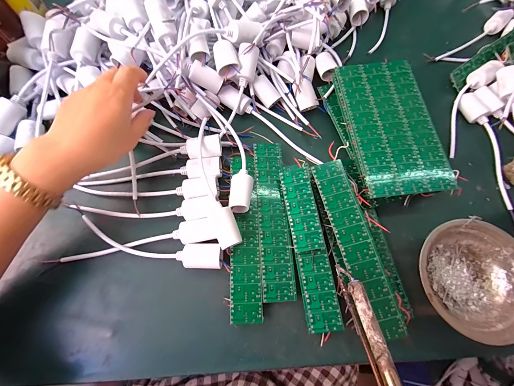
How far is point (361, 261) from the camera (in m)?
0.29
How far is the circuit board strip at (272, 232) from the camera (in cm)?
32.0
